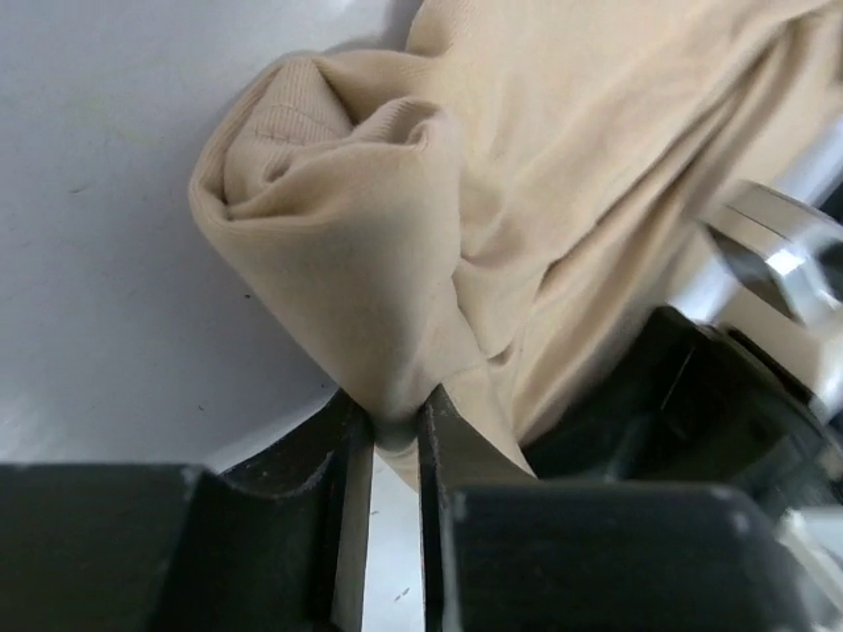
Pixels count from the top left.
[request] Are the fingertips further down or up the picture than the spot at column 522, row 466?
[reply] up
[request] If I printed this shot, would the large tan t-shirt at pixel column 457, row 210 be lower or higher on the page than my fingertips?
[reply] higher
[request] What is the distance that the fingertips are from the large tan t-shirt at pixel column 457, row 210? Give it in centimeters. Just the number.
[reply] 5.9
